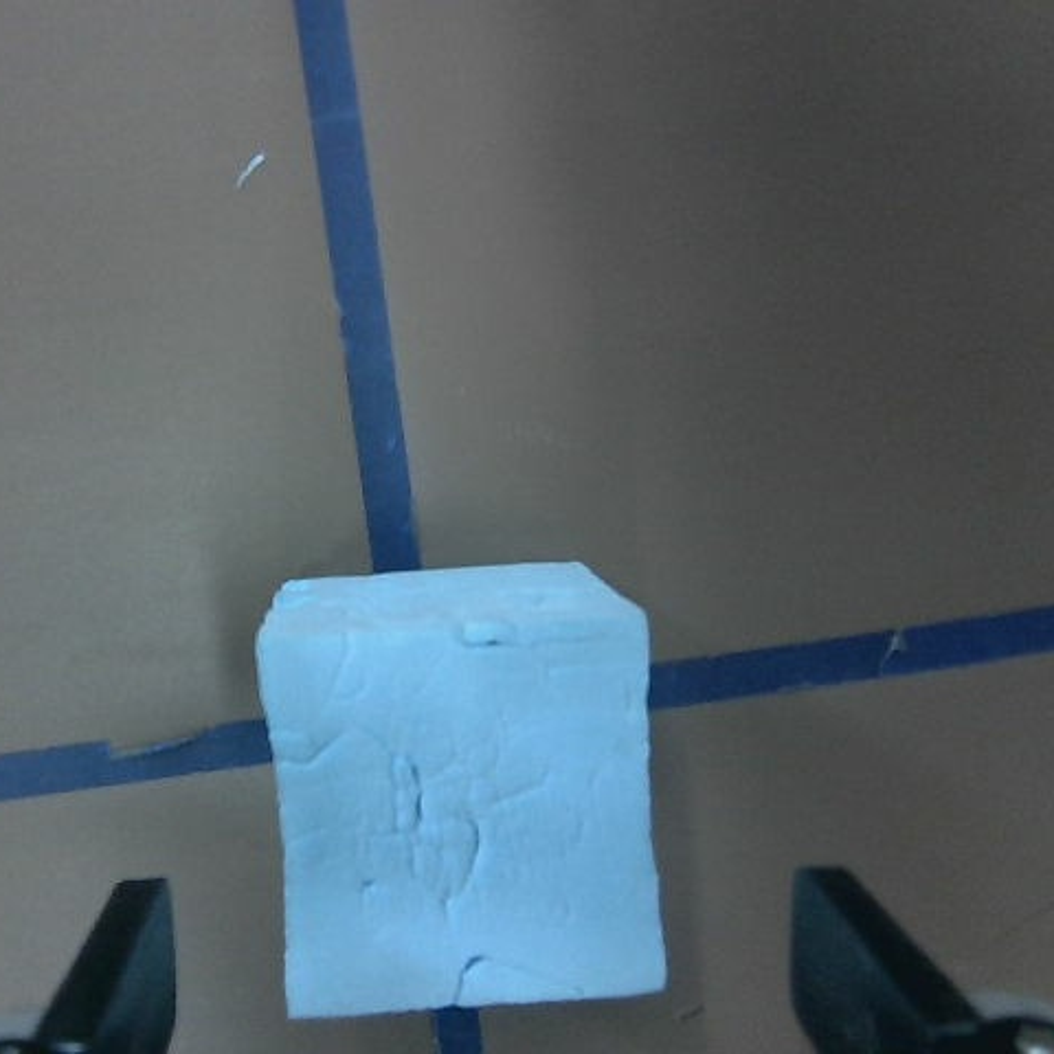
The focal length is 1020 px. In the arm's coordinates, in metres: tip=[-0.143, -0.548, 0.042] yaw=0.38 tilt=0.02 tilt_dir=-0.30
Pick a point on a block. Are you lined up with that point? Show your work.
Block: at (457, 712)
Going straight down, the gripper lands at: (475, 895)
Offset right in the picture ≈ -0.004 m
Offset up in the picture ≈ 0.032 m
Picture right, in the arm's axes = (cos(yaw), sin(yaw)) = (cos(0.38), sin(0.38)) = (0.929, 0.371)
Picture up, in the arm's axes = (-sin(yaw), cos(yaw)) = (-0.371, 0.929)
Move = offset right * picture right + offset up * picture up = -0.004 * (0.929, 0.371) + 0.032 * (-0.371, 0.929) = (-0.016, 0.028) m
Target = tip + move = (-0.143, -0.548) + (-0.016, 0.028) = (-0.159, -0.520) m
Distance to move = sqrt((-0.016)^2 + 0.028^2) = 0.032 m
Lined up (within 0.02 m)? 0.032 >= 0.02, so no
